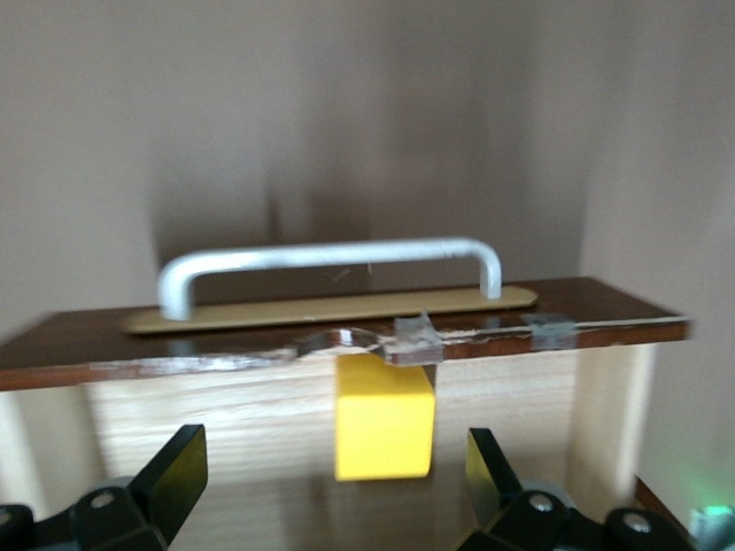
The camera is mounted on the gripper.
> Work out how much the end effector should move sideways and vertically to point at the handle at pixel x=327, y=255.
Go 0.7 cm left and 6.6 cm up.
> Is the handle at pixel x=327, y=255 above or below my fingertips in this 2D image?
The handle at pixel x=327, y=255 appears above the fingertips in the 2D image.
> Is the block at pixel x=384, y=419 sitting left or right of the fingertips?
My answer: right.
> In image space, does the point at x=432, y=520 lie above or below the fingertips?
In the camera image, the point at x=432, y=520 is below the fingertips.
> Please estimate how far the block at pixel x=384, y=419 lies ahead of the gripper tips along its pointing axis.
That'd be 4.1 cm.
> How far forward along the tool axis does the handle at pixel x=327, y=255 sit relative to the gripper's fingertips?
Around 2.8 cm forward.
